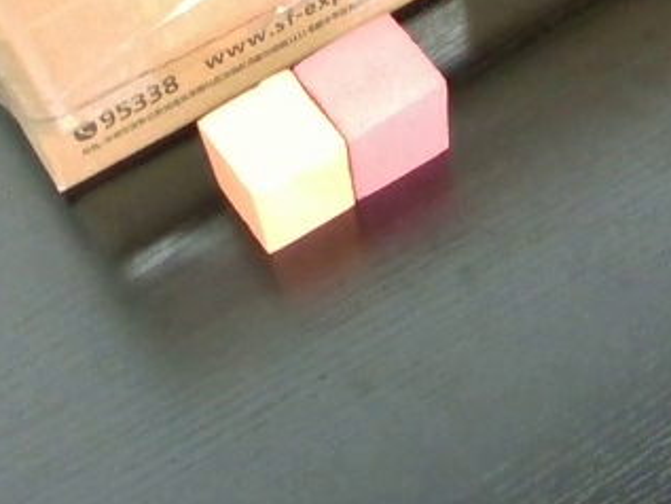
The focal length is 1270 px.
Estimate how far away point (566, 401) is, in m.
0.399
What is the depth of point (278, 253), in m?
0.436
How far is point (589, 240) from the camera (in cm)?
42.4
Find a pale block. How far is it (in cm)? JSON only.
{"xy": [276, 153], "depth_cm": 41.1}
